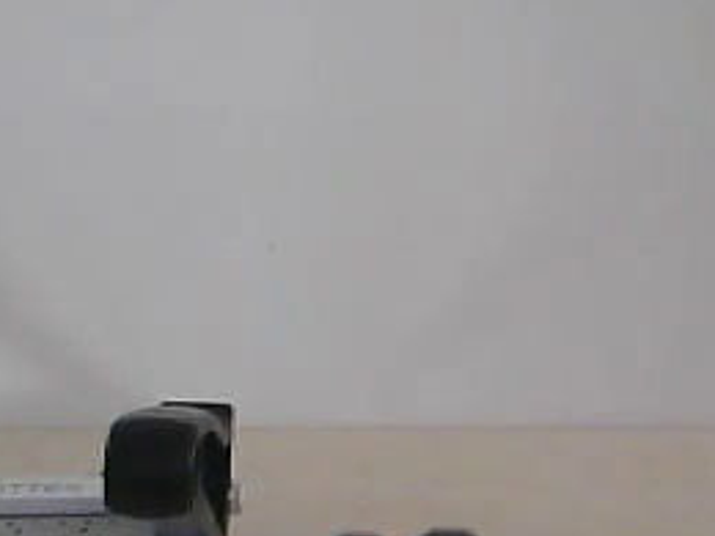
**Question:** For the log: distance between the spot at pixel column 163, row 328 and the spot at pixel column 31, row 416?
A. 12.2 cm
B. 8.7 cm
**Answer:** B

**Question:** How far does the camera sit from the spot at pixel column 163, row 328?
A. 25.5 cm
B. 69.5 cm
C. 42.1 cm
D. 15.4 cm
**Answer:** B

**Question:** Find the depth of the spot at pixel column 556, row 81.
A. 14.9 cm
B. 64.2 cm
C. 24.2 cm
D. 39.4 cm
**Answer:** B

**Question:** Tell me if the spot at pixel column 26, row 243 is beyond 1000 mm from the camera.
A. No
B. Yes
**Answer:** A

